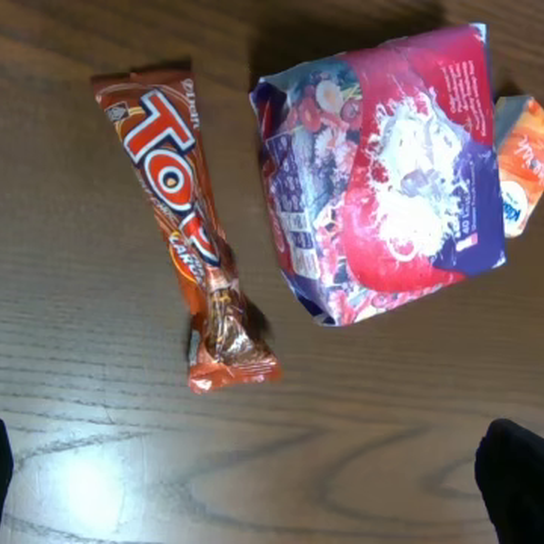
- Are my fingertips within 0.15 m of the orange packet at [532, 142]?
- No.
